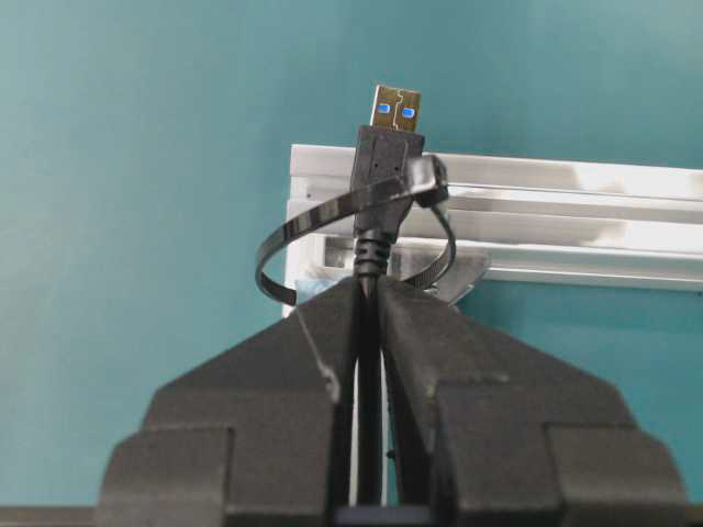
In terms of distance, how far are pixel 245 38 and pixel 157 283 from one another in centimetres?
9.3

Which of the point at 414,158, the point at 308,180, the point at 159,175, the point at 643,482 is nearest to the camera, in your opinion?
the point at 643,482

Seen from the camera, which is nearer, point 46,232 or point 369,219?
point 369,219

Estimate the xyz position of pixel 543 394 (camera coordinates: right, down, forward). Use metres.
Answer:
(0.021, 0.013, 0.077)

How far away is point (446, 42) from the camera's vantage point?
253 millimetres

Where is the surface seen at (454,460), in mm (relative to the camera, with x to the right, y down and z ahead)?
(10, 18, 69)

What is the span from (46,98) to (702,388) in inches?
9.00

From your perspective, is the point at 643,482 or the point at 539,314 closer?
the point at 643,482

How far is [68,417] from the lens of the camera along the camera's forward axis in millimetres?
203

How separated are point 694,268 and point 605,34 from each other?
0.326 feet

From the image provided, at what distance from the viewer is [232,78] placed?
243 millimetres

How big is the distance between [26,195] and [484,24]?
16.7 centimetres

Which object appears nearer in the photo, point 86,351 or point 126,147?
point 86,351

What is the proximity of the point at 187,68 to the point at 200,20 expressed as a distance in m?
0.021

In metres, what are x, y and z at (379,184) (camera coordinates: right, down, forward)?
(0.007, -0.018, 0.149)

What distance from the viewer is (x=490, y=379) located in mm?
82

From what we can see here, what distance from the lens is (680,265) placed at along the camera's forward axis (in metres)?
0.205

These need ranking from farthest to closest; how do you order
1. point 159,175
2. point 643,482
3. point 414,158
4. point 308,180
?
point 159,175 > point 308,180 > point 414,158 > point 643,482

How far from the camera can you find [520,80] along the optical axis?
249mm

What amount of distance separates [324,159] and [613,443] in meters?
0.146

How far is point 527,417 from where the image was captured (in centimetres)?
7.4

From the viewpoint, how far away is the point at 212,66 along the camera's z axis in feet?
0.801

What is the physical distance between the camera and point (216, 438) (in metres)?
0.070
